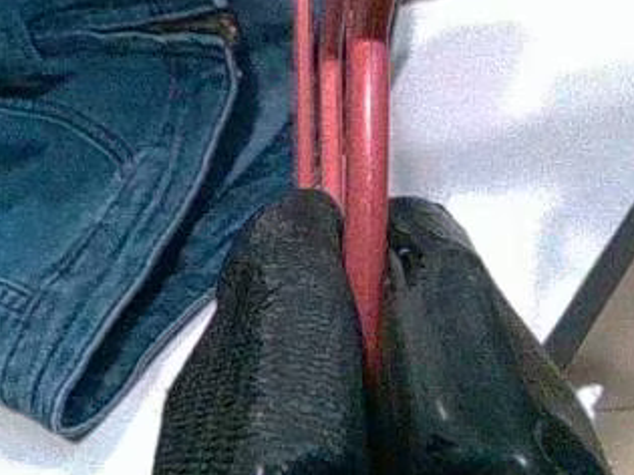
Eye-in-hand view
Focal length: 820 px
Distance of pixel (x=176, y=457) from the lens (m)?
0.063 m

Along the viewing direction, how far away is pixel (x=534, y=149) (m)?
0.282 m

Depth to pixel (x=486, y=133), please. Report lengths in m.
0.298 m

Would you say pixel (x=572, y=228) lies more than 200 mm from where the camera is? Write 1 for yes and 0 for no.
1

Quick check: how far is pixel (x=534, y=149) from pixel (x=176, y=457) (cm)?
23.9 cm

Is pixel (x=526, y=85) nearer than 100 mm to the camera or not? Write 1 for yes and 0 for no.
0

